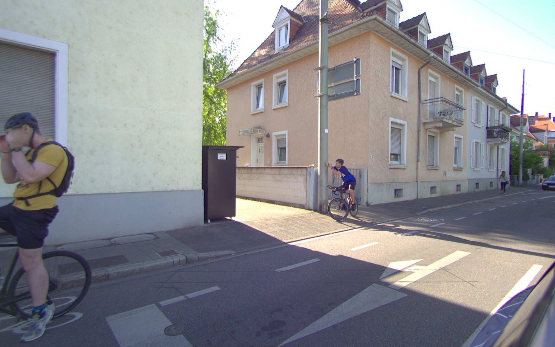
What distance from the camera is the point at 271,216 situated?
843cm

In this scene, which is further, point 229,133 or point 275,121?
point 229,133

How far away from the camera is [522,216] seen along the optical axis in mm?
9951

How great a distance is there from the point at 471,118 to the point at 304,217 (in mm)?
18416

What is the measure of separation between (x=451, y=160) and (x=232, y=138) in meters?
14.4

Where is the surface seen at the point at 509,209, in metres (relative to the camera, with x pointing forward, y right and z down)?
(11.71, 9.60, 1.56)

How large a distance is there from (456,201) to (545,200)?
608 centimetres

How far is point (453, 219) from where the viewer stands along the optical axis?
30.3 ft

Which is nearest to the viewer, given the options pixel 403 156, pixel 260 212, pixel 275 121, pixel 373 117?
pixel 260 212

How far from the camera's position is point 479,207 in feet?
40.4

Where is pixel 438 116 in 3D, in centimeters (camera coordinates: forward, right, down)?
(1485, 855, -267)

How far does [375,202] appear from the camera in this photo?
1237cm

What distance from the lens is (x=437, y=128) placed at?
54.6 ft

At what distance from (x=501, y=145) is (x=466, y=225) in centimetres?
2319

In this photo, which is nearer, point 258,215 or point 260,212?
point 258,215

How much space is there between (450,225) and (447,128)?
35.1 feet

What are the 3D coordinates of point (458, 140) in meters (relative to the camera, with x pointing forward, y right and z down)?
(19.30, 12.39, -1.94)

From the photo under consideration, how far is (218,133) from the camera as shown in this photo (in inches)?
1107

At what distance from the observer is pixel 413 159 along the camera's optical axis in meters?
14.7

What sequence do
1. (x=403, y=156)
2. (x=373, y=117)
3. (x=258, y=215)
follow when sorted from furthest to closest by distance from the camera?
1. (x=403, y=156)
2. (x=373, y=117)
3. (x=258, y=215)

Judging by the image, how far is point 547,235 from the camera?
6.90m

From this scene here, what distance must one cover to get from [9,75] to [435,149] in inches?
732

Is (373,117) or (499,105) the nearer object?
(373,117)
